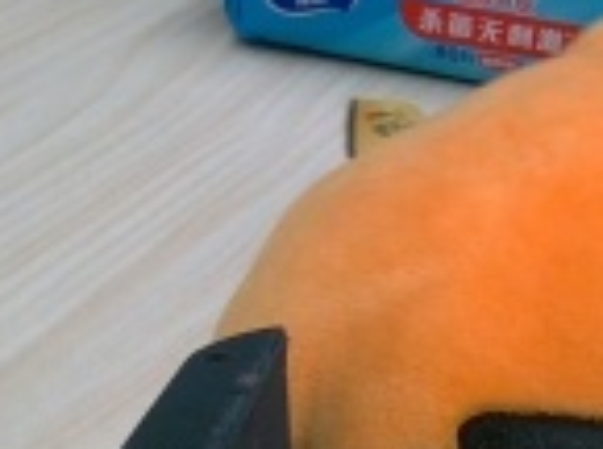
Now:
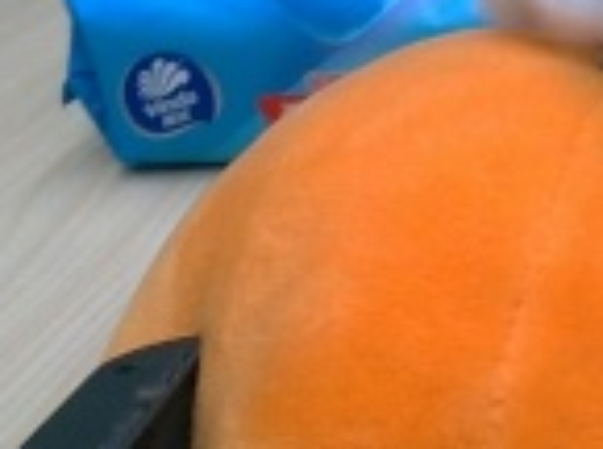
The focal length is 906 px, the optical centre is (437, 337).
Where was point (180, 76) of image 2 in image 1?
out of view
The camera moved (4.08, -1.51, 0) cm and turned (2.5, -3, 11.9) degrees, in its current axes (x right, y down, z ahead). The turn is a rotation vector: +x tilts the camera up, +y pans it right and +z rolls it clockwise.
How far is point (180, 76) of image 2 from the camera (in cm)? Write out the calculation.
In image 1: out of view, so can't triangulate
Depth by eye: about 29.4 cm
